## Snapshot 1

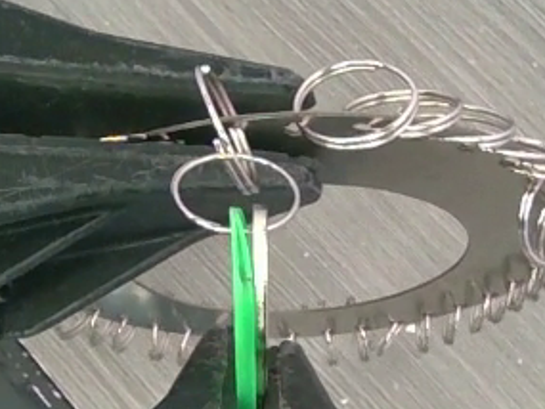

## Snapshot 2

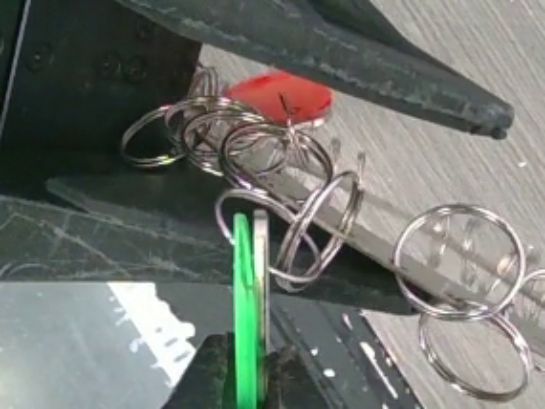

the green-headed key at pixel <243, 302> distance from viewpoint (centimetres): 11.1
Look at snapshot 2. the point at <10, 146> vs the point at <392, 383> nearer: point at <10, 146>
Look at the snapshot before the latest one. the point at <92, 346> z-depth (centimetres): 51.9
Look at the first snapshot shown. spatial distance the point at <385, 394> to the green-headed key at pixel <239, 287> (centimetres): 41.9
